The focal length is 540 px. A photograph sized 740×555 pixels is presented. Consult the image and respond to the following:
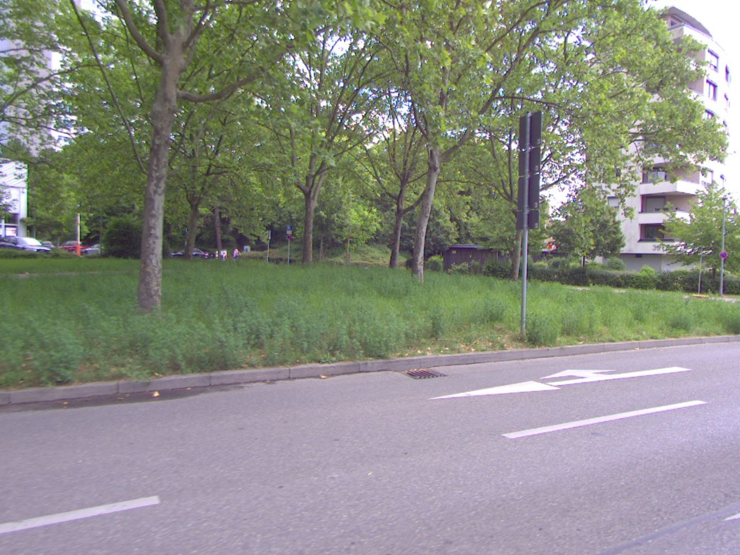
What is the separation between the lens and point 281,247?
176ft

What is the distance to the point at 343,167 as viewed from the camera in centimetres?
3484

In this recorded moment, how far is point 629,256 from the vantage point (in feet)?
178

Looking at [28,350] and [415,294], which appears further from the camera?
[415,294]

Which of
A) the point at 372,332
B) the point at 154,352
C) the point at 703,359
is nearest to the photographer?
the point at 154,352

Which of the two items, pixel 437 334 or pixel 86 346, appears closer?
pixel 86 346

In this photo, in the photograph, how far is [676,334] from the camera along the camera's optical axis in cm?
1101

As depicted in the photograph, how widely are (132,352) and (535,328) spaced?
6428mm

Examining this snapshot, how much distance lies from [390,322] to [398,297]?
160 inches

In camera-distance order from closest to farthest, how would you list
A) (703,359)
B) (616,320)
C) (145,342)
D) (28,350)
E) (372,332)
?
(28,350) < (145,342) < (372,332) < (703,359) < (616,320)

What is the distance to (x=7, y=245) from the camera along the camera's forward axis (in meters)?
30.2

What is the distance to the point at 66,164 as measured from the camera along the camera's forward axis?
27230mm

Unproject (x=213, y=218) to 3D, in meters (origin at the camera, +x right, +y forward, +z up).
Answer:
(-16.43, 55.63, 5.92)

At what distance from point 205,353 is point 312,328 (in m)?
1.52

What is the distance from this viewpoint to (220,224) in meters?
60.7

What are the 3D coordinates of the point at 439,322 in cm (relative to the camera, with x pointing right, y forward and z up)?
(119, 916, -73)

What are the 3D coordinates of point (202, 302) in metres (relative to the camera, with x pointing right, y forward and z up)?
(-2.95, 9.37, -0.41)

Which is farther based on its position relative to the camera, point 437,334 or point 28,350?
point 437,334

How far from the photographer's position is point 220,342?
6657 millimetres

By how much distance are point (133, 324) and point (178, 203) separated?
3425 cm

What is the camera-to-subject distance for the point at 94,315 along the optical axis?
284 inches

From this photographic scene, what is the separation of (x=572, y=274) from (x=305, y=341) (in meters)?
36.1

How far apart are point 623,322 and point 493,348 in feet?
14.2
